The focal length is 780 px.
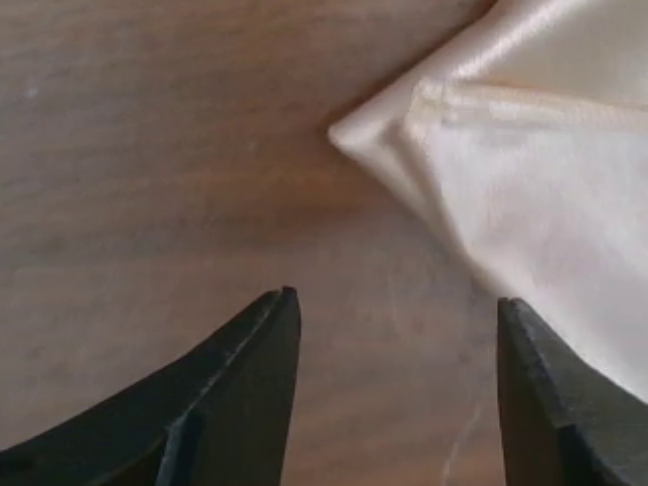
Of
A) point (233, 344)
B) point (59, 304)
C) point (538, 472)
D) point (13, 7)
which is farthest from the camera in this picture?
point (59, 304)

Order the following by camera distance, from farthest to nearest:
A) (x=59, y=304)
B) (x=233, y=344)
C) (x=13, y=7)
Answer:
1. (x=59, y=304)
2. (x=13, y=7)
3. (x=233, y=344)

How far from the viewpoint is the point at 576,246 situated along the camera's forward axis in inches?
8.64

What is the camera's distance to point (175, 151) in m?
0.22

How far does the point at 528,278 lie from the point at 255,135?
0.09 meters

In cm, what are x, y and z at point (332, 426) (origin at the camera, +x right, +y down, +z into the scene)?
(0.3, 5.5, 24.4)

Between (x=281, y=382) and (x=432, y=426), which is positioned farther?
(x=432, y=426)

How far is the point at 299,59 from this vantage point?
21.6 centimetres

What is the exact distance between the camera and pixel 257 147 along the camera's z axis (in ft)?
0.73

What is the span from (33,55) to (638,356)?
0.639ft

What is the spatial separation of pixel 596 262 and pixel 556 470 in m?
0.16

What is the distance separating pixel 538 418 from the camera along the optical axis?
0.09 m

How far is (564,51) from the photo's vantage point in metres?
0.21

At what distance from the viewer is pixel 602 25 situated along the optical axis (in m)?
0.21

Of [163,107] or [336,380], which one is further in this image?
[336,380]

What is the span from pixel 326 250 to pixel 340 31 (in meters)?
0.06

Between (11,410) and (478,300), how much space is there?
0.14 meters

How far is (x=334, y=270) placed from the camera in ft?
0.76

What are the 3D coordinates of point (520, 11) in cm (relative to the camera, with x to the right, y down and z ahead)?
(5.1, -6.1, 19.6)

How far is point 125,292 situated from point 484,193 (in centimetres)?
10.4

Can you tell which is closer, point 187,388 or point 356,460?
point 187,388

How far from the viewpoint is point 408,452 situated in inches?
9.76

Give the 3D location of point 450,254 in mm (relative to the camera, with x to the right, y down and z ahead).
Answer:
(38, 3, 232)
